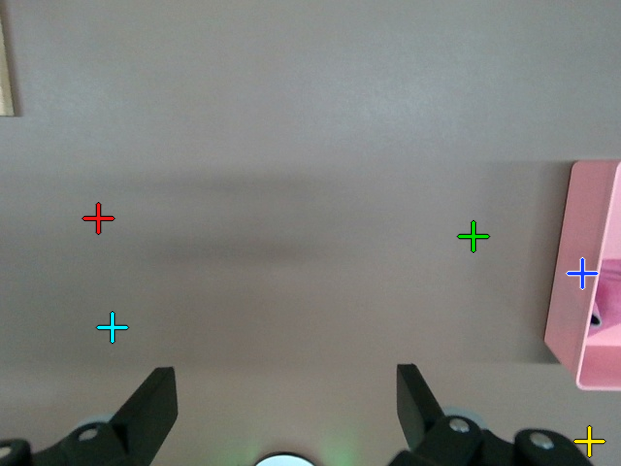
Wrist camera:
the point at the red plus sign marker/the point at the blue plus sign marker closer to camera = the point at the blue plus sign marker
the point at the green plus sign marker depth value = 23 inches
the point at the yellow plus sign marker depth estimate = 26 inches
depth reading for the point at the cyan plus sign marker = 25 inches
